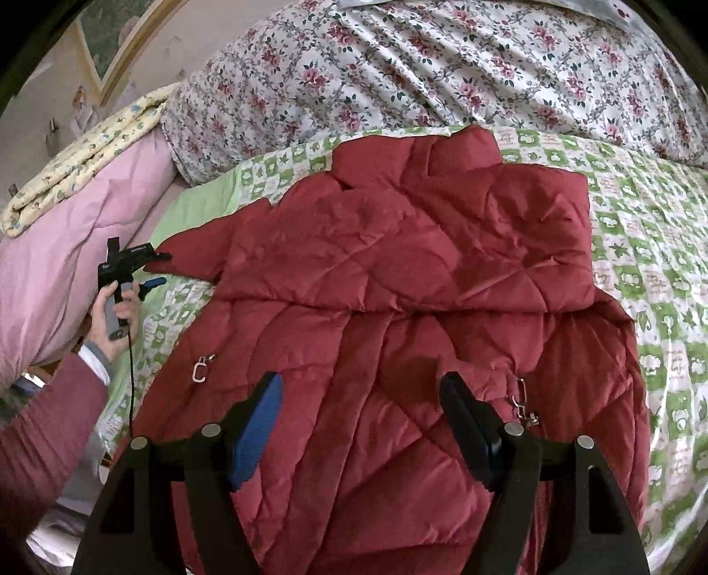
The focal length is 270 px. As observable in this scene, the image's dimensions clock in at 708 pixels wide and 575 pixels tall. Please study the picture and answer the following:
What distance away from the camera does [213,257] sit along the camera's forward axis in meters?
0.402

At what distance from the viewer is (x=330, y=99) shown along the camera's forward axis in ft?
1.324

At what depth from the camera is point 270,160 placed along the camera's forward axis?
537mm

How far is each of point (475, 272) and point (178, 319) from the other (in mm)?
435

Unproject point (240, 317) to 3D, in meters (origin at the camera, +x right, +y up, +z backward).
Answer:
(-0.133, -0.017, -0.288)

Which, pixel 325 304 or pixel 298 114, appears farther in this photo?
pixel 298 114

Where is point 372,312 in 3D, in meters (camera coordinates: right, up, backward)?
(0.012, -0.009, -0.241)

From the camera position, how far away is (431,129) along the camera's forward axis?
0.403 m

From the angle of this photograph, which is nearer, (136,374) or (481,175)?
(481,175)

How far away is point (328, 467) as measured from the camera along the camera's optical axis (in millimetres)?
170

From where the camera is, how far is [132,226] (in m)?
0.537

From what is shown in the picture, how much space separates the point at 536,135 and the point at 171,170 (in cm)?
94.0

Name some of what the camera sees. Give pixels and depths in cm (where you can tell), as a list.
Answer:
- pink quilt (67, 248)
- floral duvet (443, 75): 32.5 cm
- green-and-white patterned bedspread (642, 248)
- large red quilted jacket (398, 283): 22.6 cm

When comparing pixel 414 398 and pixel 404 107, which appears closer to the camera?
pixel 414 398

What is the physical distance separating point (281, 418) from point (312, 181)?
0.346m

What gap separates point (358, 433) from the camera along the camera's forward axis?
0.584ft

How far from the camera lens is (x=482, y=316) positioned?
0.642ft

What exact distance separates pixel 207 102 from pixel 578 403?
2.651 feet
